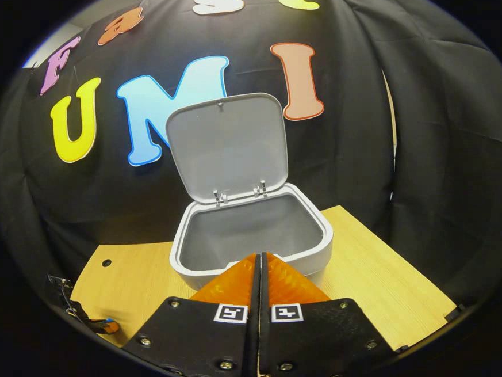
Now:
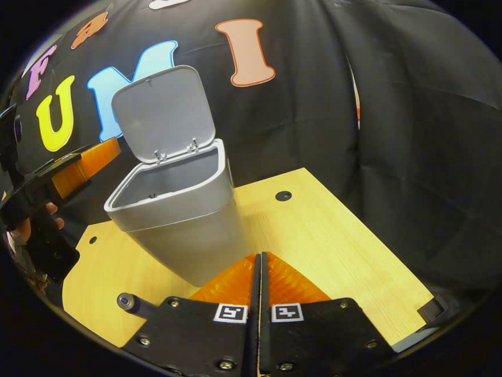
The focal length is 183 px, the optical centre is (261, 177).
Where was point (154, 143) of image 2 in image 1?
[214, 181]
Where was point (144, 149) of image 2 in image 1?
[201, 187]
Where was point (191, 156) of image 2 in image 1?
[257, 200]
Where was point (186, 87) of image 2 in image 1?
[262, 120]
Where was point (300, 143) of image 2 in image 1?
[338, 180]
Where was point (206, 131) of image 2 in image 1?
[277, 174]
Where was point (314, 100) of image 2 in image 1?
[356, 138]
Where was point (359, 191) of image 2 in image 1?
[388, 225]
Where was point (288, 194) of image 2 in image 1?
hidden
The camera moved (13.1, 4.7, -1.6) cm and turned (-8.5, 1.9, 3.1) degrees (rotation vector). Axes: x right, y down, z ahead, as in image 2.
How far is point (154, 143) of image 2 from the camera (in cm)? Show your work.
In image 1: (214, 181)
Lens distortion: too large to triangulate
Estimated depth ~ 33.5 cm
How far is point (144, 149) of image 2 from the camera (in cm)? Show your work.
In image 1: (201, 187)
Lens distortion: too large to triangulate
Estimated depth ~ 33.5 cm
